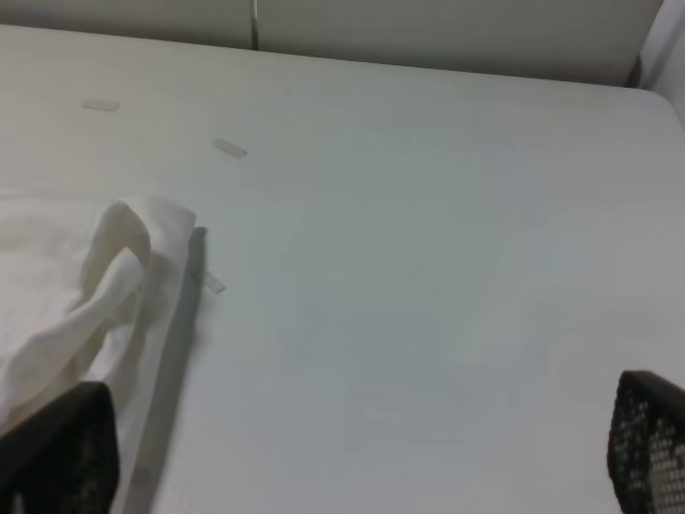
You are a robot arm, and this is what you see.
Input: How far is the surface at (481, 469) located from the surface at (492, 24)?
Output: approx. 46.4 centimetres
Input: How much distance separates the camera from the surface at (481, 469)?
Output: approx. 36.6 centimetres
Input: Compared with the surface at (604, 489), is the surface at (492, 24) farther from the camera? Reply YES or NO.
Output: YES
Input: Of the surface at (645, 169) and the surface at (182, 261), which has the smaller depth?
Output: the surface at (182, 261)
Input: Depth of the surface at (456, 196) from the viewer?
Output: approx. 53.4 centimetres
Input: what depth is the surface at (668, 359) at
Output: approx. 43.1 centimetres
